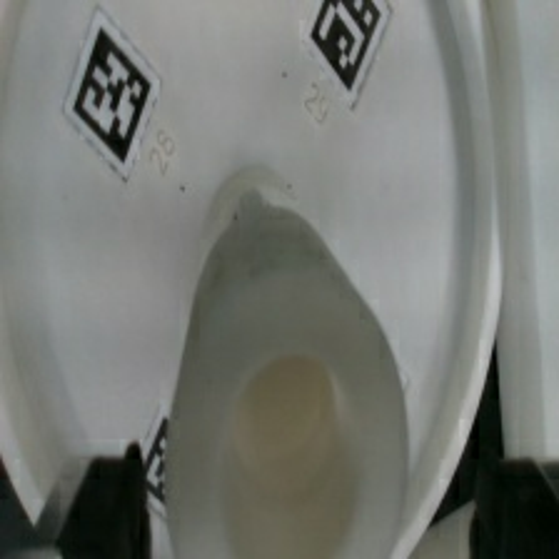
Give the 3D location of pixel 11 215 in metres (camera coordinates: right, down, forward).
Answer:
(-0.101, -0.012, 0.146)

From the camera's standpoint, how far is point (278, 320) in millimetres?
67

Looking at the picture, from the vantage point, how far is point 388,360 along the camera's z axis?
69 mm

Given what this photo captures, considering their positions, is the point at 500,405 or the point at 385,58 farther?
the point at 500,405

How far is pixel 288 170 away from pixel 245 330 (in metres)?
0.099

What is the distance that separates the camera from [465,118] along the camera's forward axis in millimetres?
165

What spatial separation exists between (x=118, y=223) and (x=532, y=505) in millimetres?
141

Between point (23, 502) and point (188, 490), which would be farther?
point (23, 502)

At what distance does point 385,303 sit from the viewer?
0.576 ft

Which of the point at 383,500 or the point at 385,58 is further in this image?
the point at 385,58

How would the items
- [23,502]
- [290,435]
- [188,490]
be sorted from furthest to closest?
[23,502]
[290,435]
[188,490]

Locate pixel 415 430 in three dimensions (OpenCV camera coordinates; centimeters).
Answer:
(6.3, 4.2, 18.8)

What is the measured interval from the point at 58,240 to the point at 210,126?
0.063 meters

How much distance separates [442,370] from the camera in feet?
0.603

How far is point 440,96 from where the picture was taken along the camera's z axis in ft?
0.540

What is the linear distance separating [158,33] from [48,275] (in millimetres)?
67

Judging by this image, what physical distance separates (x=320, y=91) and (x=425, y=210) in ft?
0.181

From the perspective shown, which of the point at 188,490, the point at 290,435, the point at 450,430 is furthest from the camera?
the point at 450,430

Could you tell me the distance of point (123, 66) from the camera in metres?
0.146

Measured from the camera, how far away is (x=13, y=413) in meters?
0.151

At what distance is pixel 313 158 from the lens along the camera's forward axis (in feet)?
0.529

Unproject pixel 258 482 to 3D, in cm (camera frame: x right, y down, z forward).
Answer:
(-0.5, 2.5, 8.3)

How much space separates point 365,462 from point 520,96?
0.119m
